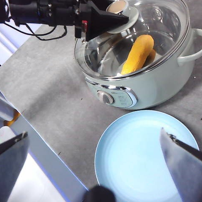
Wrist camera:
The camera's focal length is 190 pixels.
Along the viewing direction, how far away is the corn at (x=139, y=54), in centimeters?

42.0 centimeters

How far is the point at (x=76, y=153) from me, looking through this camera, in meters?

0.454 meters

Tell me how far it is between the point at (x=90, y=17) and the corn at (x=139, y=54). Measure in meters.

0.141 meters

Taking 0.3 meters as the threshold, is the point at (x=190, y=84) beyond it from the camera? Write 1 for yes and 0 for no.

1

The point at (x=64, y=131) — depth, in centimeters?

50.2 centimeters

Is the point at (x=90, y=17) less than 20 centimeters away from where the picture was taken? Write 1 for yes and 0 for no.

0

